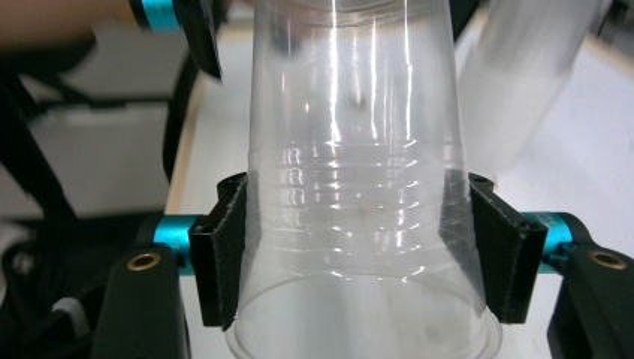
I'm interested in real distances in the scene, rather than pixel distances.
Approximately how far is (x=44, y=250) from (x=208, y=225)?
0.452m

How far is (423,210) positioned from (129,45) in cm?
224.5

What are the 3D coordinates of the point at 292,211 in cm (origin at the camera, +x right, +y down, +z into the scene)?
(-0.6, 0.9, 8.7)

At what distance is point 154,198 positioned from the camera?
1.123 m

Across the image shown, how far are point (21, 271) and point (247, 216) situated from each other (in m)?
0.419

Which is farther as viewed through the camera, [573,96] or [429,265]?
[573,96]

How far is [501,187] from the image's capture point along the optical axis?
0.892ft

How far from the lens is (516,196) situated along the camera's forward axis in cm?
26.5

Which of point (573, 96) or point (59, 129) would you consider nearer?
point (573, 96)

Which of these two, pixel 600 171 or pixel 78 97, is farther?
pixel 78 97

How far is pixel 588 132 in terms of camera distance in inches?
12.62

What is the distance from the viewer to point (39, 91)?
1393 mm

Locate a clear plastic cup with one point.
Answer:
[367, 208]

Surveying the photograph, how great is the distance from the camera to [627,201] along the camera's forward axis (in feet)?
0.858

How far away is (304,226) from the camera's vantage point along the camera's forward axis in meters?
0.086

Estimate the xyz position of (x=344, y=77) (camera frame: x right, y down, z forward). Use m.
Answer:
(0.008, -0.027, 0.088)

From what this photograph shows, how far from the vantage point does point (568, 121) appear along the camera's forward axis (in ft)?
1.088

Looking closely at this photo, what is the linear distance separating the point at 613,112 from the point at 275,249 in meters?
0.424
